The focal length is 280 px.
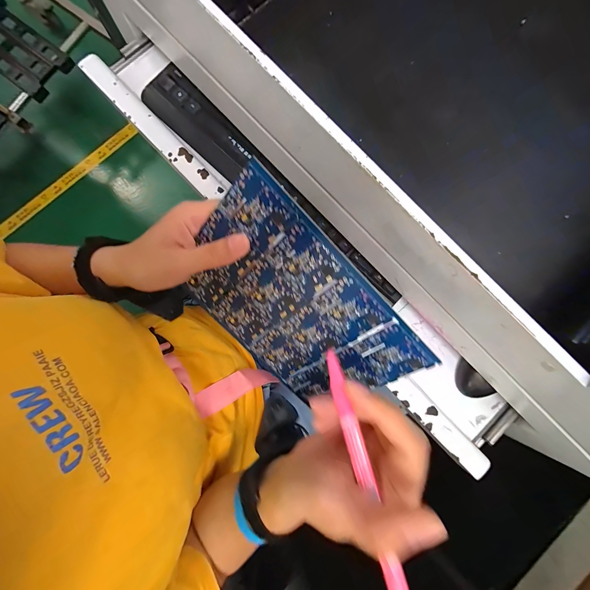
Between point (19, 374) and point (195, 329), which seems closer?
point (19, 374)

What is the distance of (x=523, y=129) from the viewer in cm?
42.2

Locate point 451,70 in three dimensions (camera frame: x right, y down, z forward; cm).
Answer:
(21.4, -30.8, 38.6)

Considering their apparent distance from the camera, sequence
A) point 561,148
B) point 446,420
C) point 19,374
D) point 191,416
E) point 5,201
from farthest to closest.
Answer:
point 5,201, point 561,148, point 446,420, point 191,416, point 19,374

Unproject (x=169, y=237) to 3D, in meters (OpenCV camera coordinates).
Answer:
(-0.094, -0.043, 0.210)

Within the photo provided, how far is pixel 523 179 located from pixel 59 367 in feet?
2.025

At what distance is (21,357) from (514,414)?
506 millimetres

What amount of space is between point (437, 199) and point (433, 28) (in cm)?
22.8

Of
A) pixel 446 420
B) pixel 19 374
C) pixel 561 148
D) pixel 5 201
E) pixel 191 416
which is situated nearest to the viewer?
pixel 19 374

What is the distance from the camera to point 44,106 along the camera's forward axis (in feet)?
3.363

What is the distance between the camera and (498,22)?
349 mm

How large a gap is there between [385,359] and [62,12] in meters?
1.699

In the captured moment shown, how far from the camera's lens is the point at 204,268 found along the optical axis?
0.211 metres

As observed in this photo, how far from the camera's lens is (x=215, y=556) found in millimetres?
276

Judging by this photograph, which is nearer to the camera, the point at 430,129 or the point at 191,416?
the point at 191,416

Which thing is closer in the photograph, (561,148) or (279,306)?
(279,306)

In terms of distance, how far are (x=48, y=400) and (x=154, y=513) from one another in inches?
4.04

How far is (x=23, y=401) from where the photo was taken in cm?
16.2

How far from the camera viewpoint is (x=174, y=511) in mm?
206

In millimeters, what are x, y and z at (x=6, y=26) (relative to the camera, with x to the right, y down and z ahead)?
(-865, -806, 846)

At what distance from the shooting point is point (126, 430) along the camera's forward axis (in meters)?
0.205

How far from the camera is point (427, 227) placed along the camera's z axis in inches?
8.27

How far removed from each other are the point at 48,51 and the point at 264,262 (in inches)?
46.49
